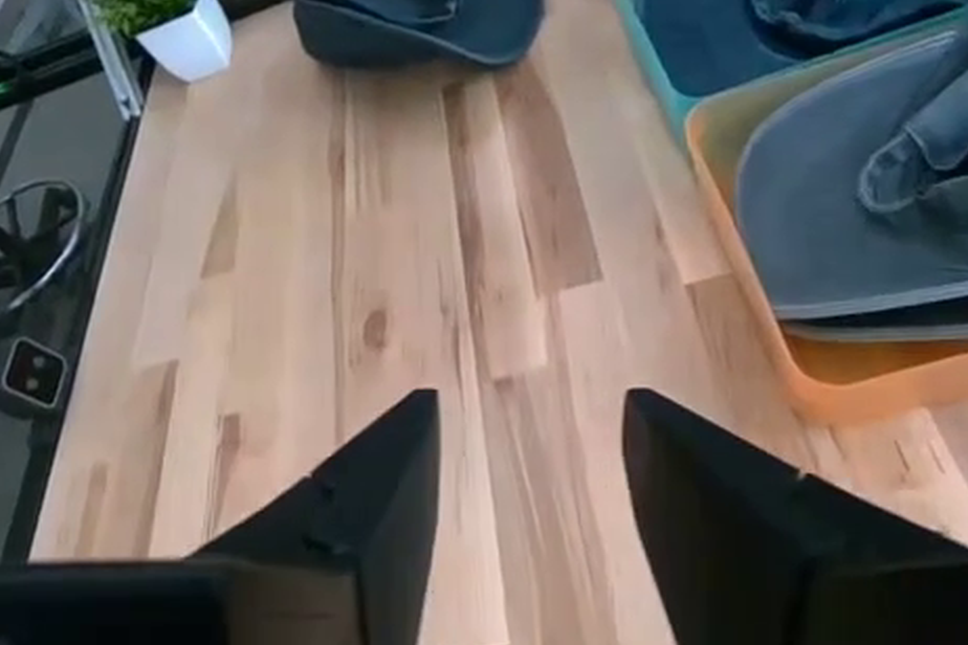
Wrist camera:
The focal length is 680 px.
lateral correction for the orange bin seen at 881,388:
Right
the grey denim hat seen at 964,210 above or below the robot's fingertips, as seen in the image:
Above
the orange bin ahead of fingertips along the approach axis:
0.175 m
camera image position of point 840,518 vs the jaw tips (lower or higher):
Lower
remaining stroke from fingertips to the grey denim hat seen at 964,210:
0.214 m
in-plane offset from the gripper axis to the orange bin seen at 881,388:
Right 0.171 m and down 0.089 m
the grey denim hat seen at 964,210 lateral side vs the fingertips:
Right
